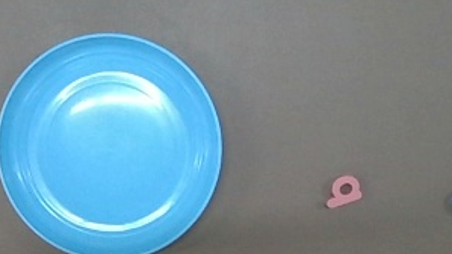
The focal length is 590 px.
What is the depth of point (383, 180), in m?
0.530
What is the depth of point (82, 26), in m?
0.521
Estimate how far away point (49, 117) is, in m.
0.526
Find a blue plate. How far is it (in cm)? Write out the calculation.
Location: (108, 144)
Opposite edges: (29, 67), (189, 227)
Apparent size = √((189 - 29)² + (227 - 67)²) = 226 px
Real size ≈ 19.8 cm
Depth = focal length · real size / apparent size = 590 · 19.8 / 226 = 51.7 cm
